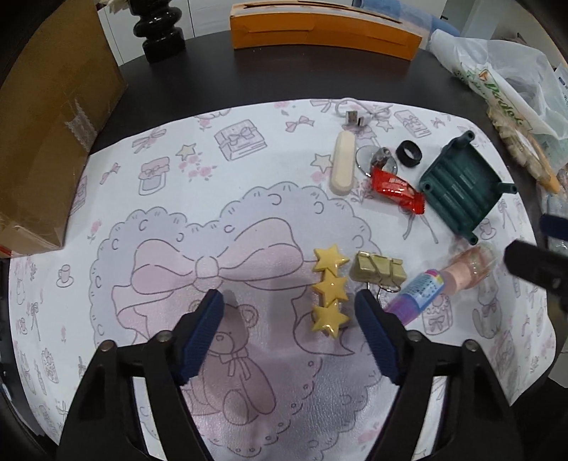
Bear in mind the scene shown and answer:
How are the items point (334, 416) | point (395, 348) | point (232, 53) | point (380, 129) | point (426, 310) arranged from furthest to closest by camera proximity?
point (232, 53)
point (380, 129)
point (426, 310)
point (334, 416)
point (395, 348)

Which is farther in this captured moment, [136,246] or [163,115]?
[163,115]

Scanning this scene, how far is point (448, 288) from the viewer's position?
0.374 feet

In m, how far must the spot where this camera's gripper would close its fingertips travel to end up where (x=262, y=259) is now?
0.025

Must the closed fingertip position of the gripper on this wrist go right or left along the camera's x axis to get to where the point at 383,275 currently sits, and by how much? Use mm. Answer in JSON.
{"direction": "right", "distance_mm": 57}

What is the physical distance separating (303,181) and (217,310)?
10.1cm

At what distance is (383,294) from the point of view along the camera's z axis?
12.5 cm

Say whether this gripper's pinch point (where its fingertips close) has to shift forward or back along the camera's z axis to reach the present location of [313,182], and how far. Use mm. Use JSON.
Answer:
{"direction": "forward", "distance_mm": 20}

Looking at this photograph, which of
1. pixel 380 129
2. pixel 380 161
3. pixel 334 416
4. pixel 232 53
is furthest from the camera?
pixel 232 53

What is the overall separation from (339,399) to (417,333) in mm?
70

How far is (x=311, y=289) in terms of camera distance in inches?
4.93

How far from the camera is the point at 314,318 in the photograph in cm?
11.8

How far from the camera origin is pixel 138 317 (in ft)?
0.369

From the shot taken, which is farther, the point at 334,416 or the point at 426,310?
the point at 426,310

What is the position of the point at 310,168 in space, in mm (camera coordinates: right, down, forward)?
(16, -48, 154)

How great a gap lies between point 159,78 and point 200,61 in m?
0.064

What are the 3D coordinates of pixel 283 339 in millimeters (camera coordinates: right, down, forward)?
(-3, 60, 115)

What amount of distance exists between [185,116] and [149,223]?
0.374 ft

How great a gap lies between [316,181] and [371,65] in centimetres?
24.5

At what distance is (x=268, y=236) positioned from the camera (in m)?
0.135

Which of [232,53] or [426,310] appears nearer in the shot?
[426,310]

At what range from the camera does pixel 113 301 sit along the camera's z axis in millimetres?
114

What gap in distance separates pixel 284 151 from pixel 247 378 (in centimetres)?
15.9

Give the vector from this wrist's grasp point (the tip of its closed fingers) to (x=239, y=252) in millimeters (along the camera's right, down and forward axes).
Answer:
(-30, -24, 1)

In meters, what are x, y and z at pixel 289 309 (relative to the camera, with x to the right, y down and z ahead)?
(0.001, 0.043, 0.121)

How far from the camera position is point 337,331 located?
0.108 m

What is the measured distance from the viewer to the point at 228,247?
13.2cm
